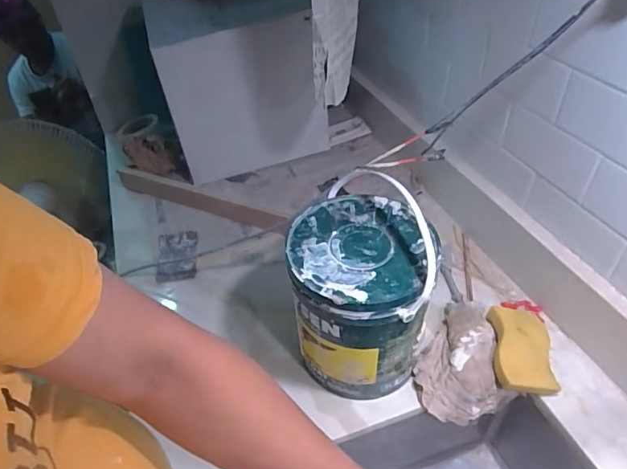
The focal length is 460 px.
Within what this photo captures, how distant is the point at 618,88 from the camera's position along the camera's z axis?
522mm

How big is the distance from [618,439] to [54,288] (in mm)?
637

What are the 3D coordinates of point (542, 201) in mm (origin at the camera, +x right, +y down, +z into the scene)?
(318, -47, 683)

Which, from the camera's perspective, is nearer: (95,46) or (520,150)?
(520,150)

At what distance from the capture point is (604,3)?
1.645 feet

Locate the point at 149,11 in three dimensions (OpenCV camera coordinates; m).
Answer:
(-0.334, -0.452, 0.907)

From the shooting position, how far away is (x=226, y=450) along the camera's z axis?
1.184 ft

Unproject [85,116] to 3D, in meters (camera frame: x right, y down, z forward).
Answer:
(-0.935, -0.485, 1.809)

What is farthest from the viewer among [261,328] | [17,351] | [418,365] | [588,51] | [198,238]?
[198,238]

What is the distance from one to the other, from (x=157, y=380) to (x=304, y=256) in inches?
9.45

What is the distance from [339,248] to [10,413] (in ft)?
1.21

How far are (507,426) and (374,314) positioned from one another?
1.423 feet

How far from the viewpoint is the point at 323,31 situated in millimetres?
595

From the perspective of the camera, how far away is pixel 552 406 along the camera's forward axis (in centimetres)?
61.6

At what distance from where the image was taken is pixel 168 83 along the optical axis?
85.5 cm

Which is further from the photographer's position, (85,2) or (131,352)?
(85,2)

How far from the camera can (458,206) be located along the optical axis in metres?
0.87

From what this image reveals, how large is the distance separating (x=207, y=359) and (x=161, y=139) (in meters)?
0.77

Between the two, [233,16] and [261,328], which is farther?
[233,16]

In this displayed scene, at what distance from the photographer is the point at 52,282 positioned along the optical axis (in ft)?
0.83

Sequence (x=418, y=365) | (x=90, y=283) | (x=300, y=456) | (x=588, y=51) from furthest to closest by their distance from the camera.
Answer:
1. (x=418, y=365)
2. (x=588, y=51)
3. (x=300, y=456)
4. (x=90, y=283)

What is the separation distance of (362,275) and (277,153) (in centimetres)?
58.3

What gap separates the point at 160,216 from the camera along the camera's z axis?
915 millimetres
